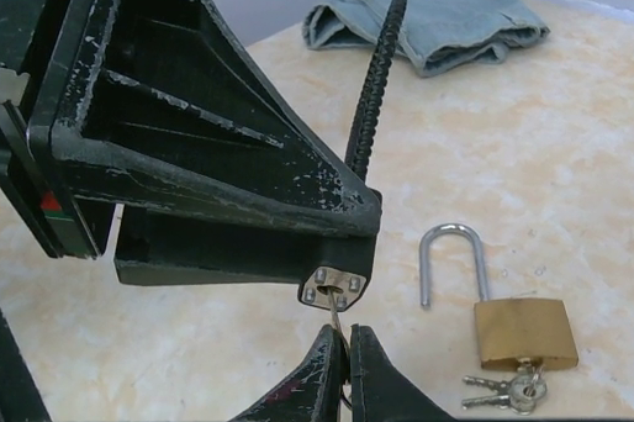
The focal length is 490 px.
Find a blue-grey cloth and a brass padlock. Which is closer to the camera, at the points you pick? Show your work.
Blue-grey cloth: pixel (469, 15), depth ≈ 54.4 cm
Brass padlock: pixel (521, 332), depth ≈ 29.5 cm
Comparison: 29.5 < 54.4
Answer: brass padlock
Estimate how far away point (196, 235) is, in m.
0.162
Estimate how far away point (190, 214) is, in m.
0.127
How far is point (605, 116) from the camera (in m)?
0.454
